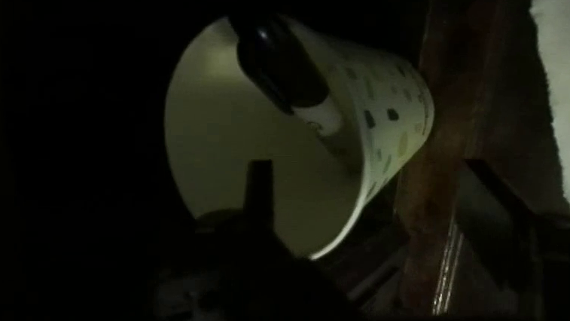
**I want to know how far the point at (282, 67) is from the camera. Report lengths in cm. A rough figure will do. Say it as you would aloud.**
Eighteen centimetres.

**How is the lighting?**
Very dim

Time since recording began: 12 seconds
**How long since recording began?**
12 seconds

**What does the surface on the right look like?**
Reddish-brown, possibly wood

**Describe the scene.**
A pale cup-like container with a pattern of small patches on its outside is tipped so its open end faces the camera. A dark object with a pale end reaches into the opening, and dark gripper parts show in the foreground. A reddish-brown surface and a pale area are on the right, while the left is almost black.

